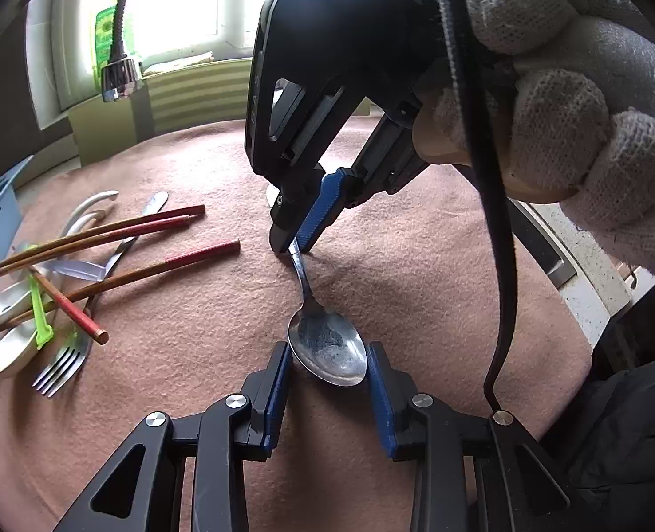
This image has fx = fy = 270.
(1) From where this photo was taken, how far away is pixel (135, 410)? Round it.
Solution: 9cm.
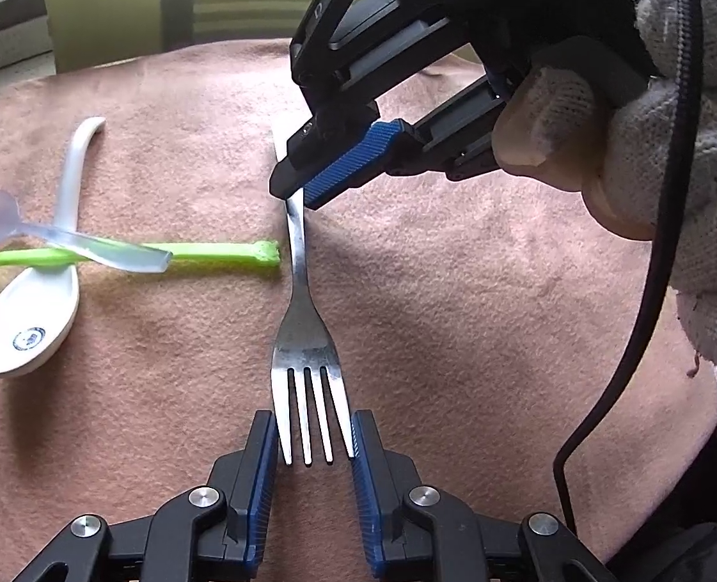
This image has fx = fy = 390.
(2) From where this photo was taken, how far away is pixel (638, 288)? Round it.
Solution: 23cm.
